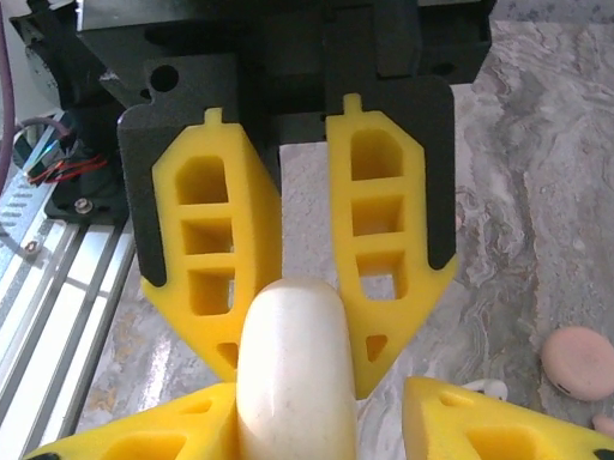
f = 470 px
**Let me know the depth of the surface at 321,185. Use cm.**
42.5 cm

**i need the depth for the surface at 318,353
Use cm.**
8.1 cm

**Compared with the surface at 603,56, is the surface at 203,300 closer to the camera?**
yes

